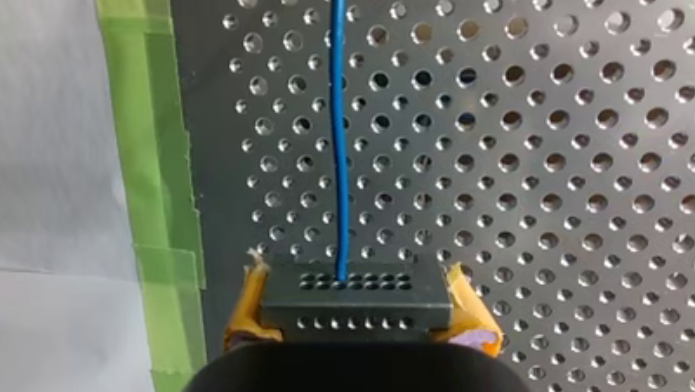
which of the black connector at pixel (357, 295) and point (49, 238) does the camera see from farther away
point (49, 238)

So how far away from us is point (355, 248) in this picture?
about 281 millimeters

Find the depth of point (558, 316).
about 272 millimeters

